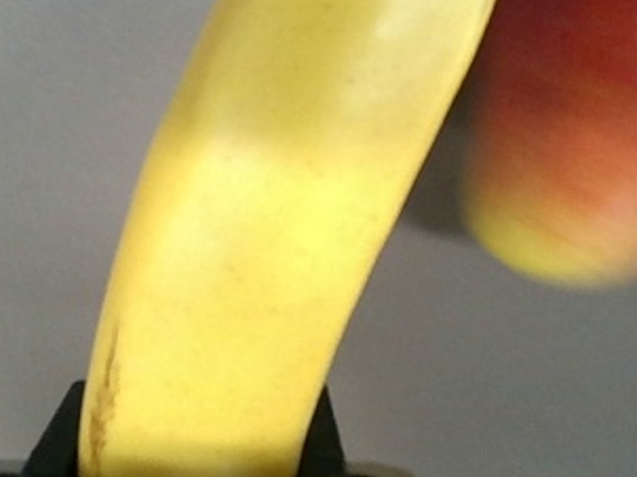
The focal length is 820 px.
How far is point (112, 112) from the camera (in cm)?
23.0
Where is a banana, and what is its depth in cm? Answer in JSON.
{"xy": [346, 22], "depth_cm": 10.7}
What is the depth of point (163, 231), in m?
0.118
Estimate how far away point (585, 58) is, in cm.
17.0
